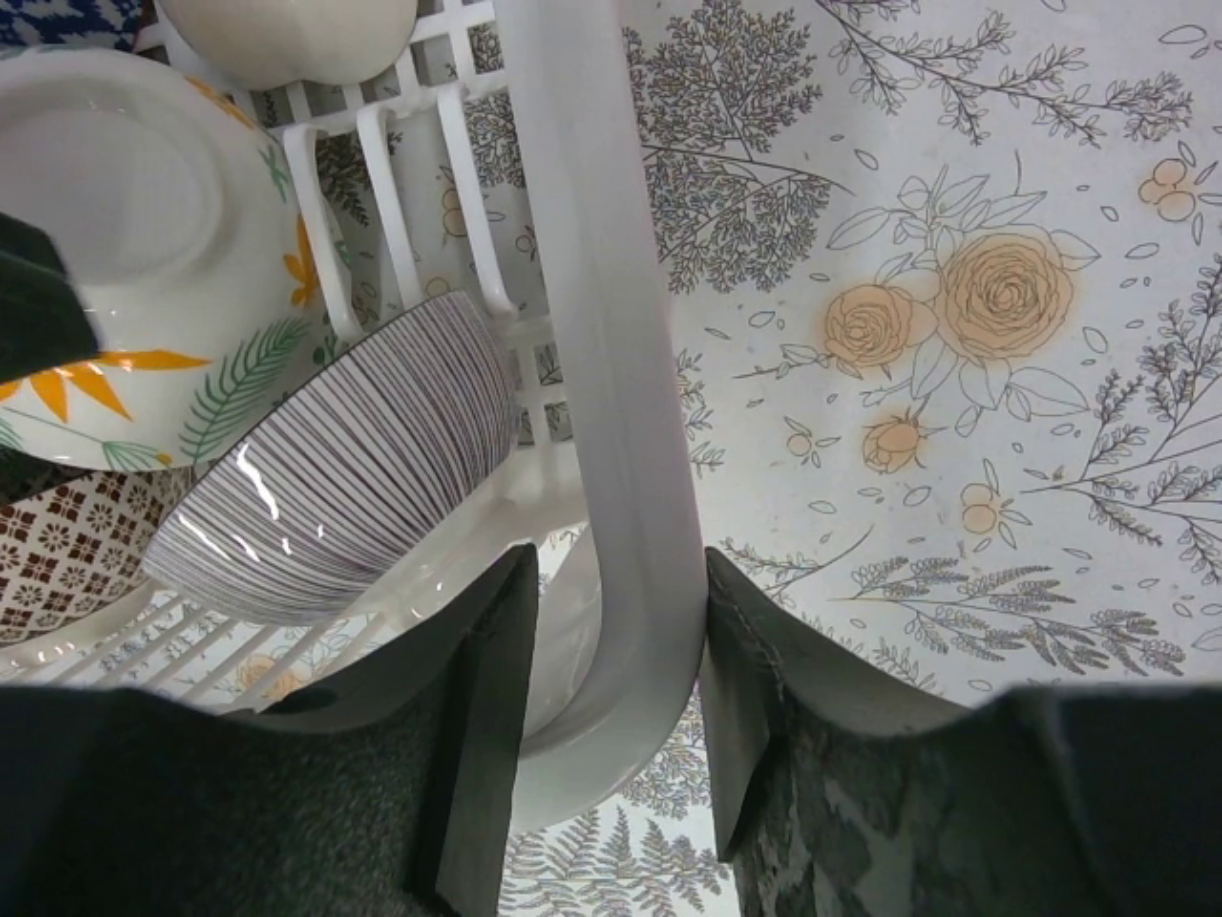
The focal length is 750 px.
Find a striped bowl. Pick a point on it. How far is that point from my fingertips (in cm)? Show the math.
Where the fingertips would meet: pixel (613, 561), depth ≈ 14.9 cm
Striped bowl: pixel (350, 472), depth ≈ 16.7 cm
Forward = object depth − fingertip depth = 16.7 − 14.9 = 1.8 cm
Right of the fingertips ≈ -5.9 cm
Down from the fingertips ≈ -1.8 cm
Distance = √(forward² + right² + down²) = √(1.8² + (-5.9)² + (-1.8)²) = 6.4 cm
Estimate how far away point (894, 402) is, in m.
0.25
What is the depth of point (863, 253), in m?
0.24
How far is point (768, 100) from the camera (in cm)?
23.3
